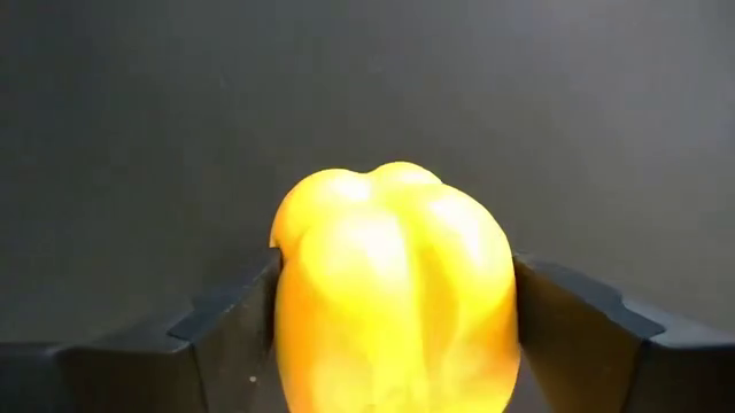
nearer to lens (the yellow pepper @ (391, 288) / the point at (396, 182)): The yellow pepper @ (391, 288).
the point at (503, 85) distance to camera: 14.8 cm.
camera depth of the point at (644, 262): 14.8 cm.
